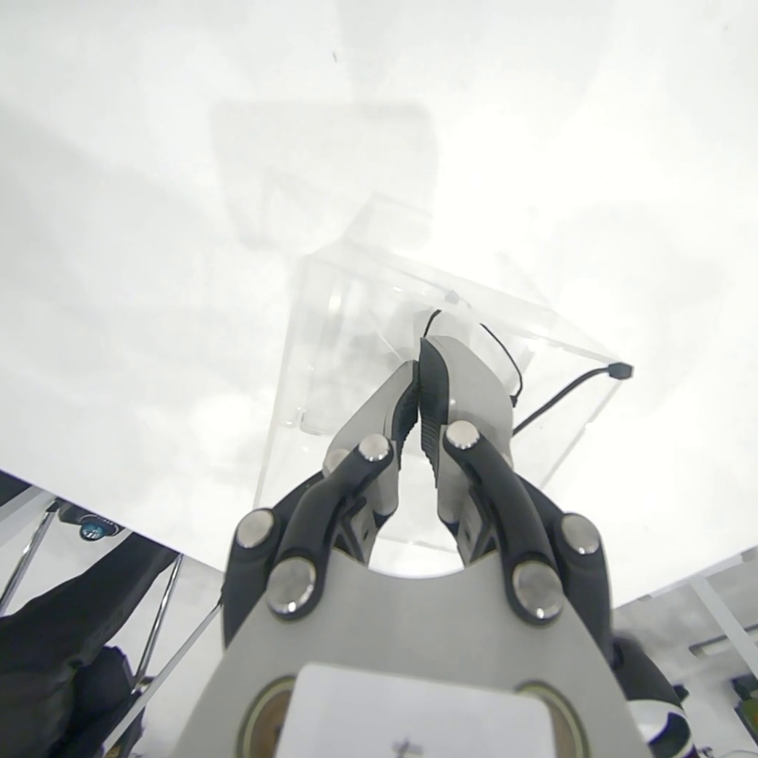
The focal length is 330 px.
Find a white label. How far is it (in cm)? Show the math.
Position in the image: (346, 715)
Edges: (287, 714), (549, 714)
Apparent size = 549 - 287 = 262 px
Physical size ≈ 3.7 cm
Depth = focal length · physical size / apparent size = 330 · 3.7 / 262 = 4.7 cm
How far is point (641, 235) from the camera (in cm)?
11.7
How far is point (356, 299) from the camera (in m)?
0.125
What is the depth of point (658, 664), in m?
1.708
